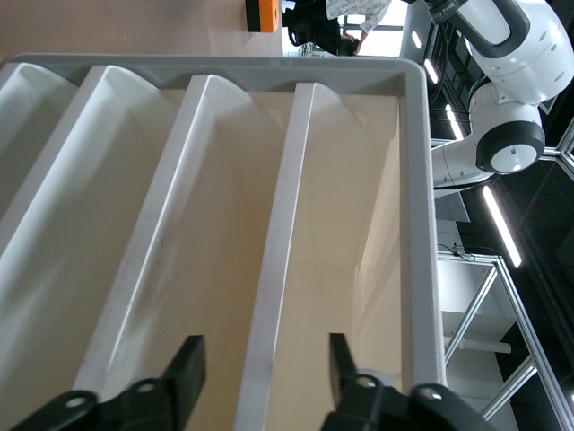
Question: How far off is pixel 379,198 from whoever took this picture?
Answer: 0.271 metres, roughly.

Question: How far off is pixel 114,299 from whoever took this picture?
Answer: 0.155 metres, roughly.

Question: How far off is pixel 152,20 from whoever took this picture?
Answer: 0.430 metres, roughly.

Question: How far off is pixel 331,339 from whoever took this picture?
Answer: 0.150 metres, roughly.

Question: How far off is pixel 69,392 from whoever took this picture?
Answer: 0.109 metres, roughly.

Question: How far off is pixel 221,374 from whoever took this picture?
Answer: 0.224 metres, roughly.

